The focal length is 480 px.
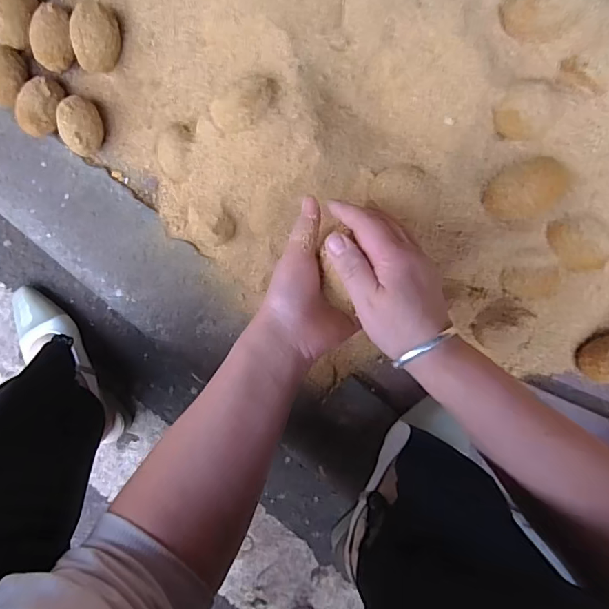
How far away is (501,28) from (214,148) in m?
0.272

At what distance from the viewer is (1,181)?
0.521m

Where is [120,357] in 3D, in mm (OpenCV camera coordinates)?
(-272, 77, 659)

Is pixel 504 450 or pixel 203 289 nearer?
pixel 504 450

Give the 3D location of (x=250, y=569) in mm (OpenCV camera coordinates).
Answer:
(-88, 392, 707)

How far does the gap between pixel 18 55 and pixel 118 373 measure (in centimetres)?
41.8

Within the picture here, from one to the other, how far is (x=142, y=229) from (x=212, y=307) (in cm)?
12.1

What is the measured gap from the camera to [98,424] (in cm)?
53.4

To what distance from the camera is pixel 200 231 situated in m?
0.491

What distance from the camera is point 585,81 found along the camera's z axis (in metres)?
0.454

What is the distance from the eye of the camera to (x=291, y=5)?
0.444 m

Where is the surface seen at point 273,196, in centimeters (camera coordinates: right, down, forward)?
(-3.7, -10.6, 47.8)

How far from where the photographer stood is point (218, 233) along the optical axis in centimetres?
49.0

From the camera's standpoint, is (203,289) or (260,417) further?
(203,289)

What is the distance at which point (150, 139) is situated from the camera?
20.59 inches

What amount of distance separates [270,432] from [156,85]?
0.413 metres

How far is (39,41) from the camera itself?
0.477 metres

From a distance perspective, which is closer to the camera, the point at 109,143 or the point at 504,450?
the point at 504,450

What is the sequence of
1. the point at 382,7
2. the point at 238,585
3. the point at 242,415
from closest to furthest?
1. the point at 242,415
2. the point at 382,7
3. the point at 238,585

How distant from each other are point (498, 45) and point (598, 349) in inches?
12.32

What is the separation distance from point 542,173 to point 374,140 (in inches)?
5.82

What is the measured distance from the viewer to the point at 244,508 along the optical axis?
1.065 feet

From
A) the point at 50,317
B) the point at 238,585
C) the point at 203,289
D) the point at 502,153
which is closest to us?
the point at 502,153
